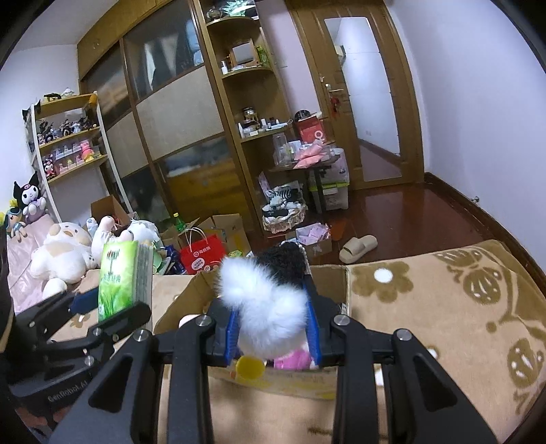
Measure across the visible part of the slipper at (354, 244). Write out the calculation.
Real size: about 11.6 cm
Edge pixels: (350, 238), (363, 256)
Apparent size = sqrt((363 - 350)^2 + (256 - 238)^2) = 22 px
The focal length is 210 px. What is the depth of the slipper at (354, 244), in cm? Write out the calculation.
Depth = focal length * real size / apparent size = 210 * 11.6 / 22 = 110.7 cm
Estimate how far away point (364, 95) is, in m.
1.427
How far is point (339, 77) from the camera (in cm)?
137.4
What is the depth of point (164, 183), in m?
1.473
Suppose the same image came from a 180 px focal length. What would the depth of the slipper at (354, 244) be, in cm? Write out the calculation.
Depth = focal length * real size / apparent size = 180 * 11.6 / 22 = 94.9 cm
